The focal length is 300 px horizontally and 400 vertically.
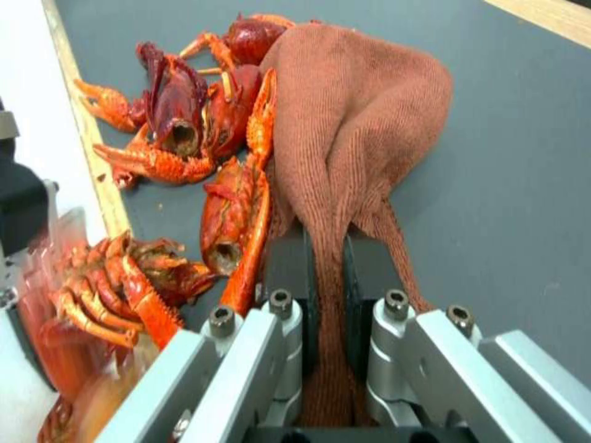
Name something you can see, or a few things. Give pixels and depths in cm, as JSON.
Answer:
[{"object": "rust-brown towel", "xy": [344, 136], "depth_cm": 13.1}]

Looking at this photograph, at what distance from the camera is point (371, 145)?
0.433ft

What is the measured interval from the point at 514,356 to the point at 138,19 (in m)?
0.33

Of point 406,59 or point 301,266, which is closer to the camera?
point 301,266

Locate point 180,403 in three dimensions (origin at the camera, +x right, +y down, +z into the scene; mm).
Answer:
(-26, 30, 67)

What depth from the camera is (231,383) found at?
6.3cm

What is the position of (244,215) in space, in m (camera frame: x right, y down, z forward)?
(-0.023, -0.003, 0.131)

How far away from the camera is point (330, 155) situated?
12.9cm

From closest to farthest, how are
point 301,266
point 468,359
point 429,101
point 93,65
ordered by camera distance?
point 468,359, point 301,266, point 429,101, point 93,65

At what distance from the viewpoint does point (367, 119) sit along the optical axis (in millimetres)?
136

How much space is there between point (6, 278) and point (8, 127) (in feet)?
0.23

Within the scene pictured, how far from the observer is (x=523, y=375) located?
0.07 meters

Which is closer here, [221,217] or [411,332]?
[411,332]

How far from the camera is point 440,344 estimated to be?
0.07 metres

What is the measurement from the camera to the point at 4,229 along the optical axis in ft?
0.57

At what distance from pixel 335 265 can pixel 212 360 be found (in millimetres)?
50

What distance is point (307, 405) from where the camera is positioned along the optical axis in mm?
101

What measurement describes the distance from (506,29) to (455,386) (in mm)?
327
